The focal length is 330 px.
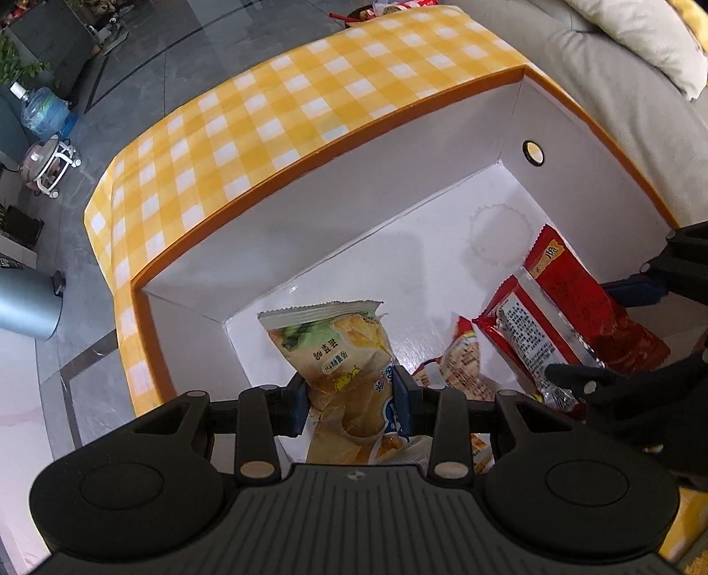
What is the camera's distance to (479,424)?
0.299 ft

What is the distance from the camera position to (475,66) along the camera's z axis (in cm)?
31.5

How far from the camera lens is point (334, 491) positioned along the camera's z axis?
0.181 ft

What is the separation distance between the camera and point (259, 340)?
26.0 cm

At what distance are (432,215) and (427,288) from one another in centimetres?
6.4

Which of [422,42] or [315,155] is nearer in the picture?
[315,155]

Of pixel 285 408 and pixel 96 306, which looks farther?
pixel 96 306

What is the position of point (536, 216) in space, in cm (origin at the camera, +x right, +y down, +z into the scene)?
(15.6, -7.0, 25.2)

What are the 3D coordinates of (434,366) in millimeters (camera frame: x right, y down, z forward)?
(53, 47, 215)

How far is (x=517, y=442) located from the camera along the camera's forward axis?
0.066 meters

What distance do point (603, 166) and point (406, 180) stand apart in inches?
5.60

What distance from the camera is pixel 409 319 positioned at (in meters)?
0.247

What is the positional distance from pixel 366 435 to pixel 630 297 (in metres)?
0.165

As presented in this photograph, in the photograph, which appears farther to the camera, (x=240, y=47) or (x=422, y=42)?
(x=240, y=47)

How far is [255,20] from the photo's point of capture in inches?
46.00

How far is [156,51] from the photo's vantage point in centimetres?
129.3

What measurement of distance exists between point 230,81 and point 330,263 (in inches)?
13.07
